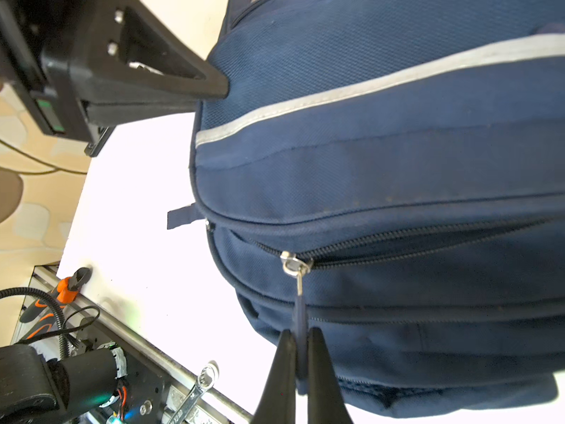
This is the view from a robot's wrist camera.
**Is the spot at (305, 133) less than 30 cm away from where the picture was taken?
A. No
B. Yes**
B. Yes

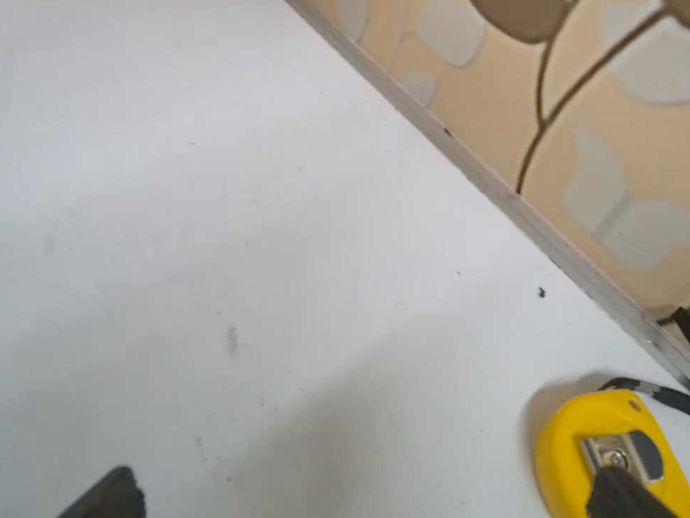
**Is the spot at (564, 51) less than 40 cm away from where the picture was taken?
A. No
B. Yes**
B. Yes

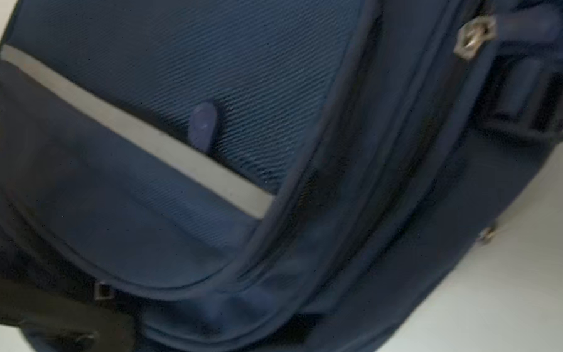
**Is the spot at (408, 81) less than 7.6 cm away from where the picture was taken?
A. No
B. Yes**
A. No

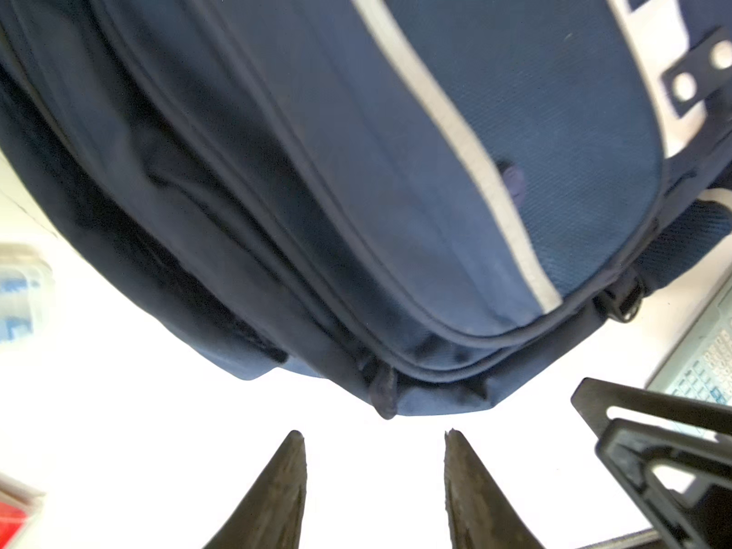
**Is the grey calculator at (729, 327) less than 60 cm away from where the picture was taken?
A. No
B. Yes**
B. Yes

